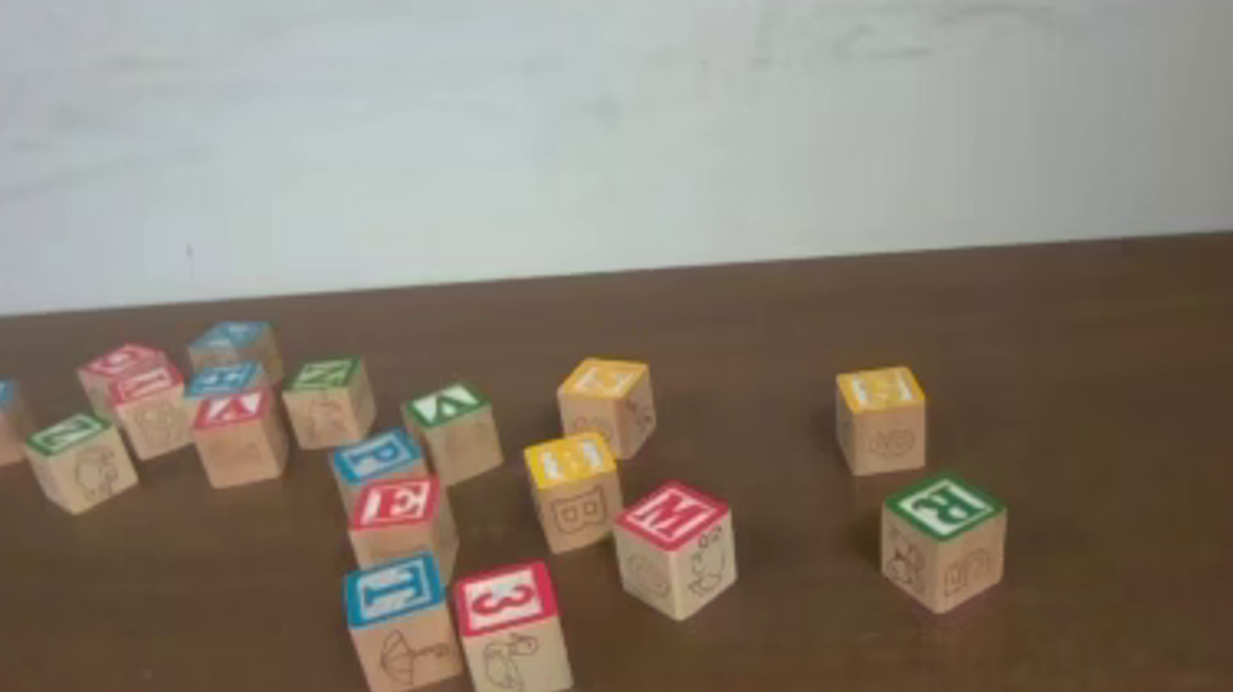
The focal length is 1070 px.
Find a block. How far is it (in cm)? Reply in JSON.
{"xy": [946, 519], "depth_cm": 34.7}
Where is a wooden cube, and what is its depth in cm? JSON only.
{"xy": [516, 651], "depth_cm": 33.0}
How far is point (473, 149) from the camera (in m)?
0.603
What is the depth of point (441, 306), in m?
0.617
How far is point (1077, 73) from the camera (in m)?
0.565
